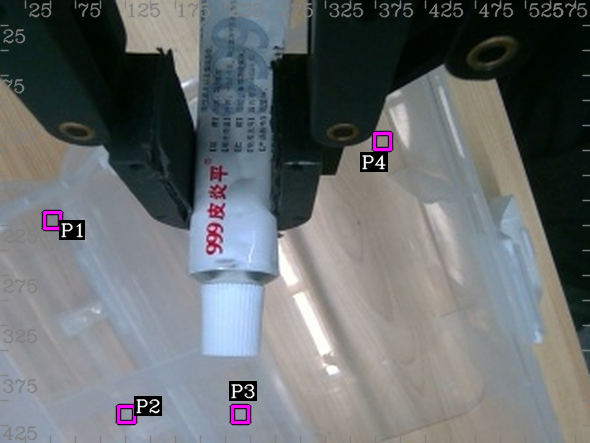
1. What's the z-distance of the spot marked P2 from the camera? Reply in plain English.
About 33.9 cm from the camera.
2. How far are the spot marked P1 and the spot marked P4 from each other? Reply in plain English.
Around 25.3 cm.
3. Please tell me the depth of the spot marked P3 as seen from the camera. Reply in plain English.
33.9 cm, roughly.
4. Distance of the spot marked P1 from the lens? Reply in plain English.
I'd say 29.6 cm.
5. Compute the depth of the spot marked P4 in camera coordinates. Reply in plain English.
It's about 28.3 cm away.
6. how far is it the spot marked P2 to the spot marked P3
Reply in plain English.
Approximately 10.1 cm.
